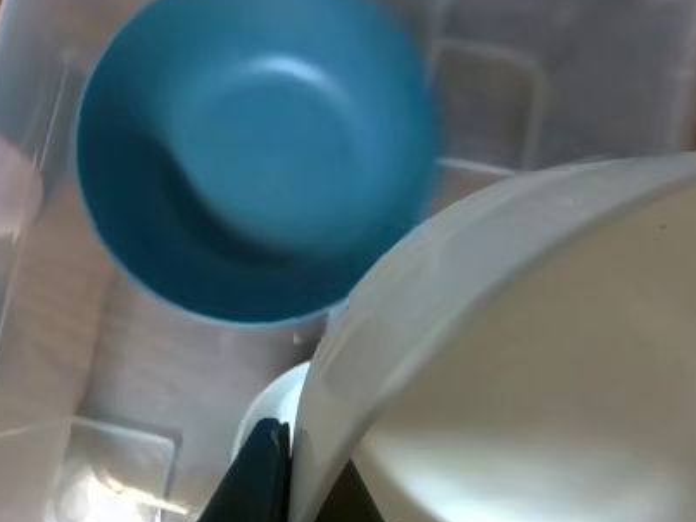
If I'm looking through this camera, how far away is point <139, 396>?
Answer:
approximately 336 mm
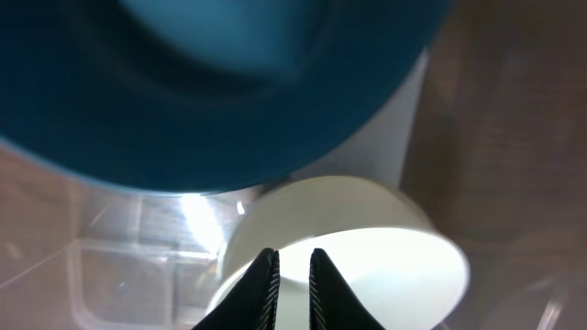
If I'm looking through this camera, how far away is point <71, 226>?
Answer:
approximately 208 mm
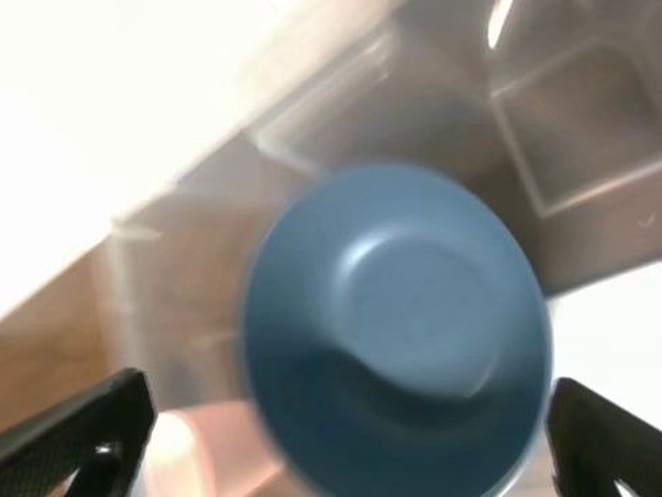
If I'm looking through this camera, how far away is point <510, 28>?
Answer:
approximately 246 mm
